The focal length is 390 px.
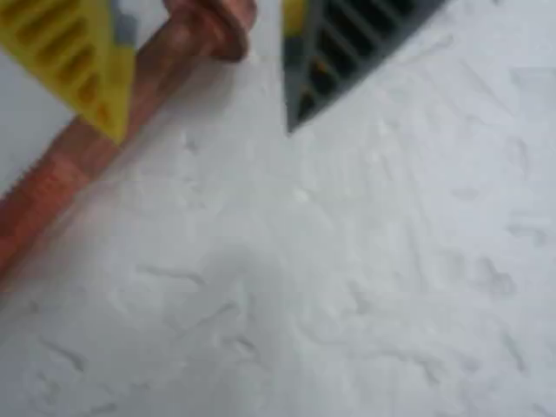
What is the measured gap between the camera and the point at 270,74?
0.145m

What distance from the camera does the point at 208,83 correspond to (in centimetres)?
14.6

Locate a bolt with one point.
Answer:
(88, 165)
